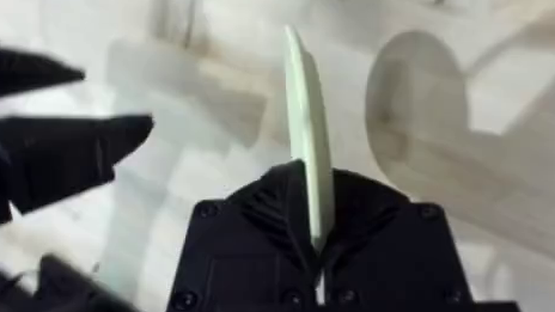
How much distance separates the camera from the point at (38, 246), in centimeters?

The estimated depth of the point at (38, 246) from the camera is 57.7 cm.

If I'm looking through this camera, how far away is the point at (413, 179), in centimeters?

The distance between the lens and the point at (413, 179) is 32.5 cm.

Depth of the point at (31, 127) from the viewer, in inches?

The distance between the lens and the point at (31, 127) is 10.0 in.

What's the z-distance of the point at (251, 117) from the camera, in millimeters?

Looking through the camera, the point at (251, 117) is about 386 mm away.

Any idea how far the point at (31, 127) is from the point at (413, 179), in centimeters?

From the point at (31, 127) to the point at (413, 179) it is 25.1 cm.

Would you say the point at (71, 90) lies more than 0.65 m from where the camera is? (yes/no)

no

